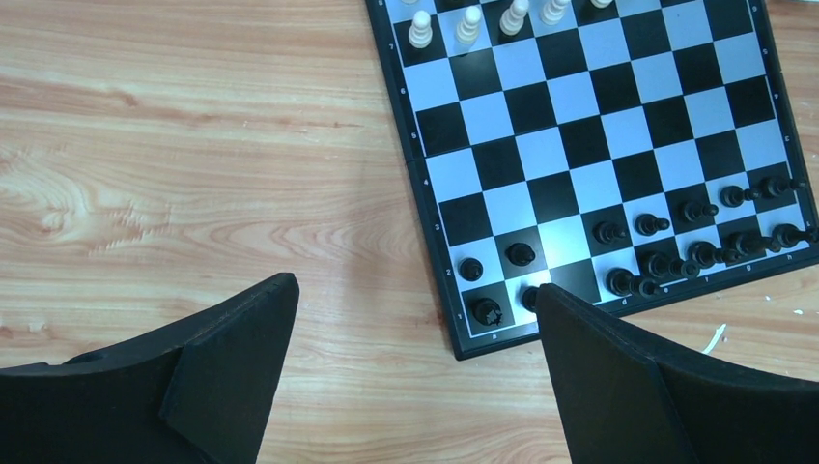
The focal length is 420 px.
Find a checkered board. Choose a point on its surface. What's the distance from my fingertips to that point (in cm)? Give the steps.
Where the fingertips would meet: pixel (414, 288), depth ≈ 14.9 cm
Checkered board: pixel (581, 123), depth ≈ 29.0 cm
Ahead = object depth − fingertip depth = 29.0 − 14.9 = 14.1 cm
Right of the fingertips ≈ 11.6 cm
Down from the fingertips ≈ -9.8 cm
Straight-line distance = √(ahead² + right² + down²) = √(14.1² + 11.6² + (-9.8)²) = 20.7 cm
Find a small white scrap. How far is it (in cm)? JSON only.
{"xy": [720, 329], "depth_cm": 31.1}
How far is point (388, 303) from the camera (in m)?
0.301
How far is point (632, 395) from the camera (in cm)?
8.2
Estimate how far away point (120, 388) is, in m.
0.063
